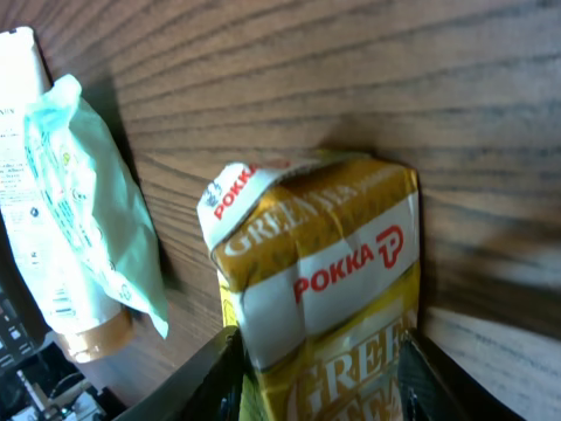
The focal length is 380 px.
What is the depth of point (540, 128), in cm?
7.2
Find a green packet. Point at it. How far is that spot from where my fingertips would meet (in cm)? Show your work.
Where the fingertips would meet: pixel (319, 348), depth ~ 9.5 cm
Green packet: pixel (91, 193), depth ~ 17.8 cm
Forward = object depth - fingertip depth = 17.8 - 9.5 = 8.3 cm
Right of the fingertips ~ -10.8 cm
Down from the fingertips ~ -4.2 cm
Distance = sqrt(forward**2 + right**2 + down**2) = sqrt(8.3**2 + (-10.8)**2 + (-4.2)**2) = 14.3 cm
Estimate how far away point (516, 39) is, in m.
0.07
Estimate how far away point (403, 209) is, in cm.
9.0
